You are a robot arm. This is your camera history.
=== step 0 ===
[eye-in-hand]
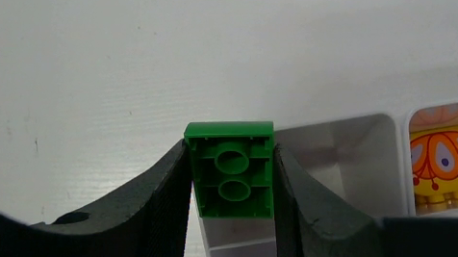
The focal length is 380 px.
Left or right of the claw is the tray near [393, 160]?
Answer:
Right
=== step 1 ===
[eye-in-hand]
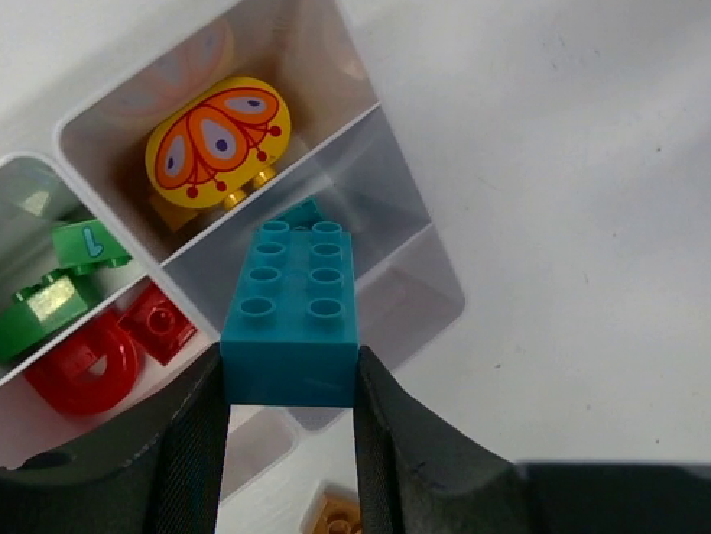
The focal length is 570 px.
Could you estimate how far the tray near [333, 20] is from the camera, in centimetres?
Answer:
18.0 centimetres
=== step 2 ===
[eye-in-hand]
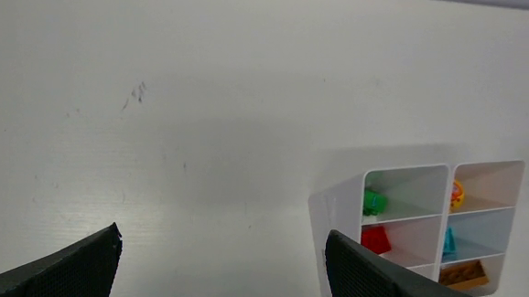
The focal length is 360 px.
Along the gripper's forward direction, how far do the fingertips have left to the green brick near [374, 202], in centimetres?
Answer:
18.4 centimetres
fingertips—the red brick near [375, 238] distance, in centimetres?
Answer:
34.0 centimetres
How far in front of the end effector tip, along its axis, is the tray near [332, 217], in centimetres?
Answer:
14.4 centimetres
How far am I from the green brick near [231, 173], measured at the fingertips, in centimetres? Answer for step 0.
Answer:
1.0 centimetres
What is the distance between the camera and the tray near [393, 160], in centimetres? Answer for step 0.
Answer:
17.6 centimetres
